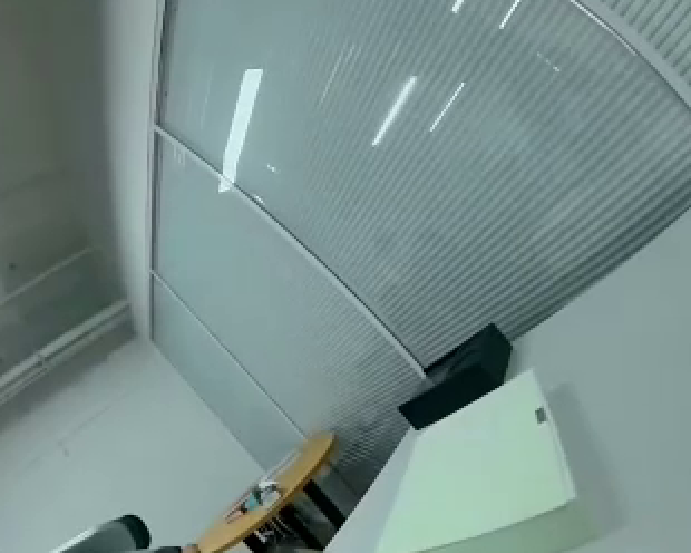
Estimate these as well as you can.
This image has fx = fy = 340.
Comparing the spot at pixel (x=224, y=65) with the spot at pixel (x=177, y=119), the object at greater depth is the spot at pixel (x=177, y=119).
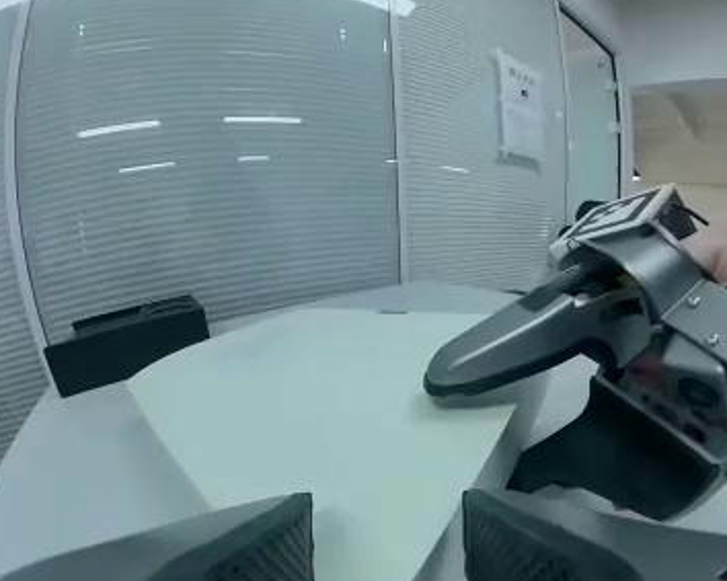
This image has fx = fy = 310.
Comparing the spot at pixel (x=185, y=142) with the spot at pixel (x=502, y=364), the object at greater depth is the spot at pixel (x=185, y=142).
